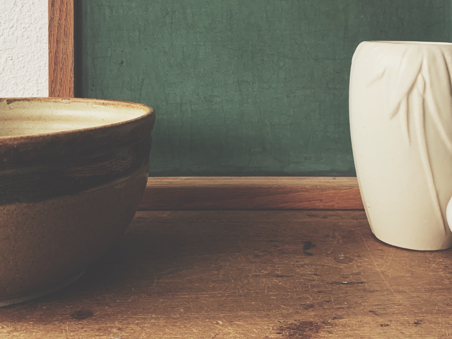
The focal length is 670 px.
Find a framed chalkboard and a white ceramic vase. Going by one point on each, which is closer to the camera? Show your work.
Framed chalkboard: pixel (252, 4), depth ≈ 65.5 cm
White ceramic vase: pixel (414, 134), depth ≈ 54.4 cm
Comparison: 54.4 < 65.5
Closer to the camera: white ceramic vase
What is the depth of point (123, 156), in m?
0.482
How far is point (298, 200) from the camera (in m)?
0.645
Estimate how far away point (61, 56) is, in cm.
64.2
